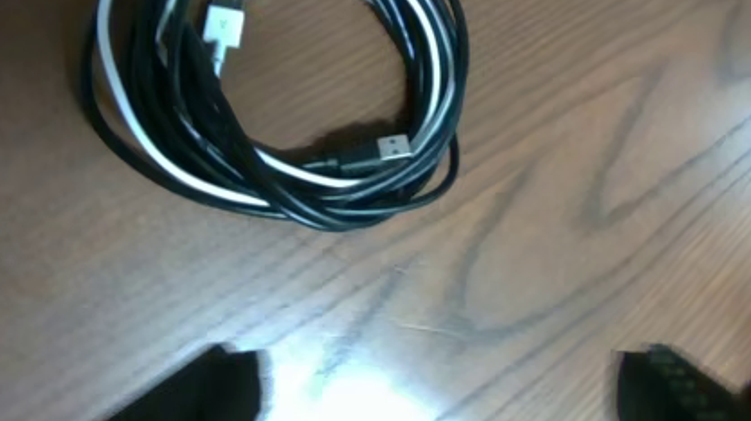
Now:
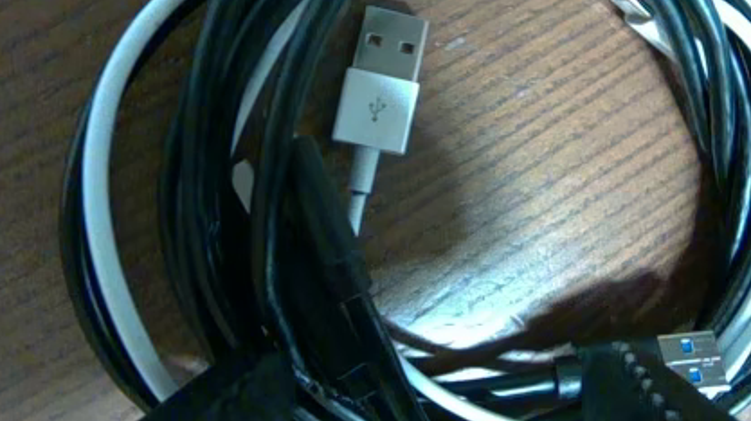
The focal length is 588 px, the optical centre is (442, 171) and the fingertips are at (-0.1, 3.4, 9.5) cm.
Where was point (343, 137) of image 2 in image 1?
[208, 35]
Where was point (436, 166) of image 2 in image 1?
[259, 58]
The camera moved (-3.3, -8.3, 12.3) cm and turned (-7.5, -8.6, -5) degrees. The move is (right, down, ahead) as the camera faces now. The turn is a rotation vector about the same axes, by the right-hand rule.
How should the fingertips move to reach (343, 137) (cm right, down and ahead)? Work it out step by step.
In image 1: (208, 35)
Lens distortion: small
With the camera's turn undone = (208, 35) rotated by (7.5, 8.6, 5) degrees = (314, -57)
Shift in y = -57 - 137 = -194 px
Pixels from centre = -57 - 171 = -228 px
Depth = (focal length × move down - pixels from centre × move ahead) / shift = (588 × (-8.3) - (-228) × 12.3) / (-194) = (-4880.4 - (-2804.4)) / (-194) = -2076 / (-194) = 10.7 cm
Right of the camera = (x - centre x) × depth / focal length = (343 - 442) × 10.7 / 588 = -1.8 cm
Down from the camera = (y - centre y) × depth / focal length = (137 - 171) × 10.7 / 588 = -0.6 cm
From the fingertips = (right, down, depth) - fingertips = (-1.8, -0.6, 10.7) - (-0.1, 3.4, 9.5) = (-1.7, -4.0, 1.2) cm
Is that point where the fingertips would close? no
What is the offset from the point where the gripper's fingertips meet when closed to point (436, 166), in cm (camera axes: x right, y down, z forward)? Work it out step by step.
In image 1: (259, 58)
Lens distortion: small
With the camera's turn undone = (259, 58) rotated by (7.5, 8.6, 5) degrees = (361, -31)
Shift in y = -31 - 166 = -197 px
Pixels from centre = -31 - 171 = -202 px
Depth = (focal length × move down - pixels from centre × move ahead) / shift = (588 × (-8.3) - (-202) × 12.3) / (-197) = (-4880.4 - (-2484.6)) / (-197) = -2395.8 / (-197) = 12.2 cm
Right of the camera = (x - centre x) × depth / focal length = (436 - 442) × 12.2 / 588 = -0.1 cm
Down from the camera = (y - centre y) × depth / focal length = (166 - 171) × 12.2 / 588 = -0.1 cm
From the fingertips = (right, down, depth) - fingertips = (-0.1, -0.1, 12.2) - (-0.1, 3.4, 9.5) = (0.0, -3.5, 2.7) cm
Is that point where the fingertips would close? no
